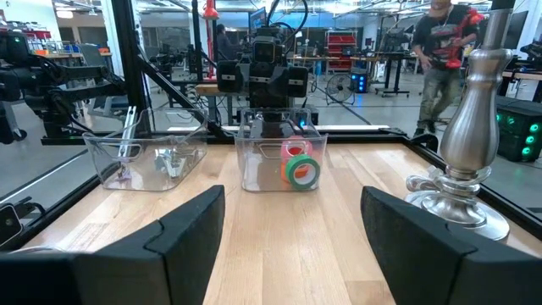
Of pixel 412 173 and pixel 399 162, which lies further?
pixel 399 162

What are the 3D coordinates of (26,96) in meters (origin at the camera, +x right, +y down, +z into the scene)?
(-0.641, -0.146, 0.718)

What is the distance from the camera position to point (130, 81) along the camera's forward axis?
702 mm

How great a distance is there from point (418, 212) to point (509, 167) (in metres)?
3.382

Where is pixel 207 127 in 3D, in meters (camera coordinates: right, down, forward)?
(-0.167, -0.065, 0.743)

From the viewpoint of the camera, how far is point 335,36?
15.157 ft

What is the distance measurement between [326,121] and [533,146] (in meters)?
2.128

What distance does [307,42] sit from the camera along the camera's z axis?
461.6 cm

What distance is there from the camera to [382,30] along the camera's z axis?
480.4cm

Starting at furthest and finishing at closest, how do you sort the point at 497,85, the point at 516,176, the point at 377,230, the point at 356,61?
the point at 356,61, the point at 516,176, the point at 497,85, the point at 377,230

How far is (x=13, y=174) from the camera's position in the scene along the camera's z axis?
2485 millimetres

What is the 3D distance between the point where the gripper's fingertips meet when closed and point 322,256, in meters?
0.270

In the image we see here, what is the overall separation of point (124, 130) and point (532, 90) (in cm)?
465.7

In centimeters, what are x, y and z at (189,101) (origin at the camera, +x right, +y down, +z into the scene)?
(-21.4, -13.4, 73.1)

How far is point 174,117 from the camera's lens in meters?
0.790

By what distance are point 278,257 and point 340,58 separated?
4.794 meters

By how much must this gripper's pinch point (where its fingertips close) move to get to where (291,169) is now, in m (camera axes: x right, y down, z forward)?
(0.029, 0.014, 0.380)

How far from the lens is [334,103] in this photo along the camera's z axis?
4647mm

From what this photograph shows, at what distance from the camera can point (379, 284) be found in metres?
0.305

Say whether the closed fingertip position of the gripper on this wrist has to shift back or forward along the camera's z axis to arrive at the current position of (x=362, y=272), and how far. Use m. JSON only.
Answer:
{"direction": "forward", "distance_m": 0.212}

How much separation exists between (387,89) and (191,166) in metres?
5.185

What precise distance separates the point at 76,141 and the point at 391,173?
82.2 centimetres

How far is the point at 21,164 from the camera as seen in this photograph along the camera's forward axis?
8.925 feet

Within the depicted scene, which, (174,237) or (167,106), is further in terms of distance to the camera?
(167,106)

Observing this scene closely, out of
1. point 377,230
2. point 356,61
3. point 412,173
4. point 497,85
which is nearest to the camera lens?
point 377,230

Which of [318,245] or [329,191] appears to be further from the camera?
[329,191]

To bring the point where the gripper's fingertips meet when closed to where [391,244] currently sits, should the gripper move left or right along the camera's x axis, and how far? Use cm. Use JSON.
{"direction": "right", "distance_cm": 2.7}
